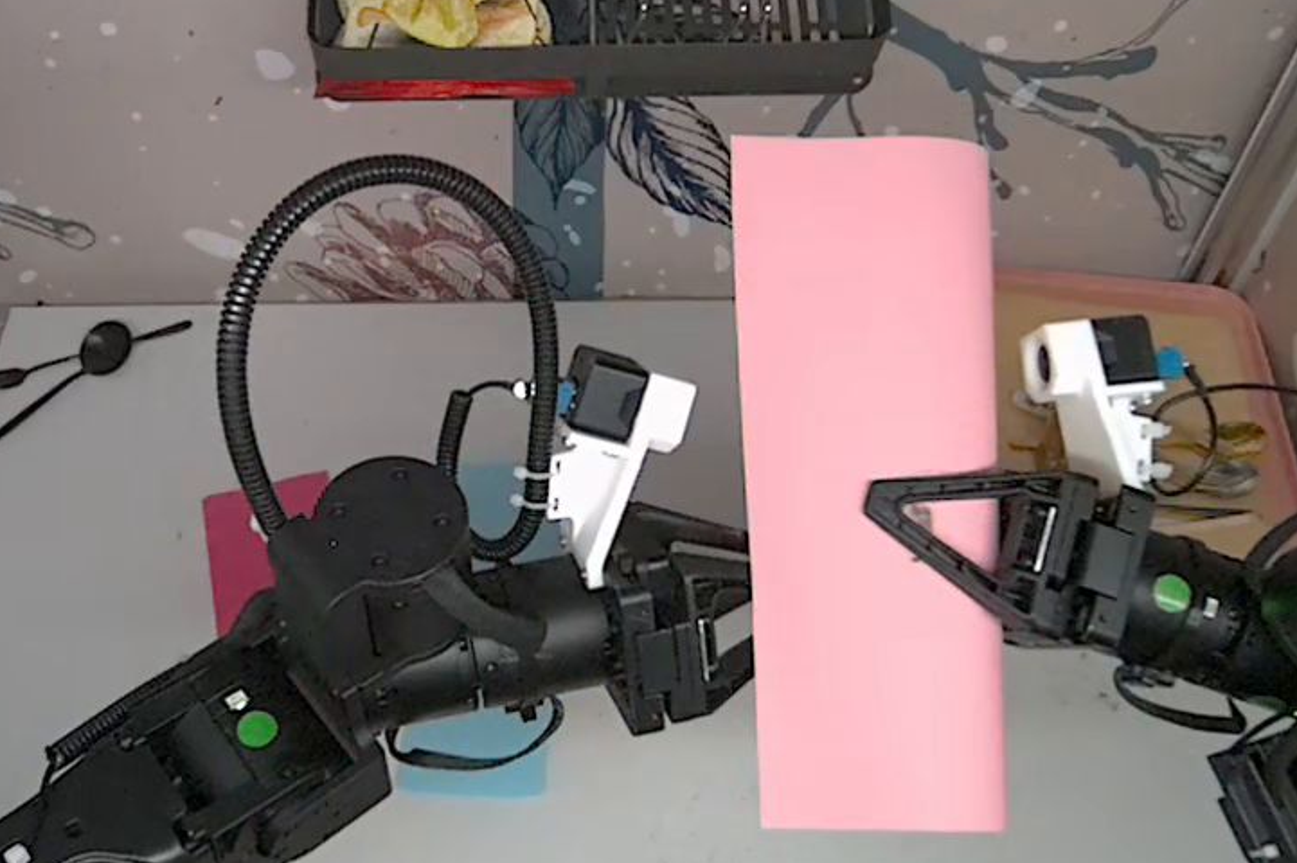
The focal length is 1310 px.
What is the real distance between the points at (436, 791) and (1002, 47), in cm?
76.9
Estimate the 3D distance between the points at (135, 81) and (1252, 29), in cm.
94.2
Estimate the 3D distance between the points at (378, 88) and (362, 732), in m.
0.546
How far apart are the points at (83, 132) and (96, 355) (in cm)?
20.2
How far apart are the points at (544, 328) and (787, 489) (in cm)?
13.2
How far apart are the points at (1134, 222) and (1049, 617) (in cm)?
84.4
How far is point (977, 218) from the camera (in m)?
0.591
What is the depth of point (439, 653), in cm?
49.8
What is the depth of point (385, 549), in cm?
46.4
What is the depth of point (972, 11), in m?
1.074
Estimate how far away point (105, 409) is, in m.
1.175
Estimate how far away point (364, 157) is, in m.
0.441
